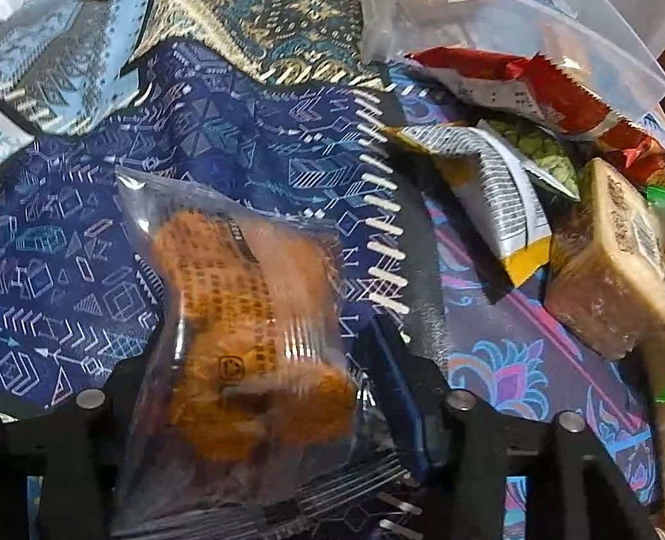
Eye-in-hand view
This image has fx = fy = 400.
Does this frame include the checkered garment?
no
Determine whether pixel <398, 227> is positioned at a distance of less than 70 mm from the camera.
no
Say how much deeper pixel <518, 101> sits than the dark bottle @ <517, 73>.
No dark bottle in view, so I can't say.
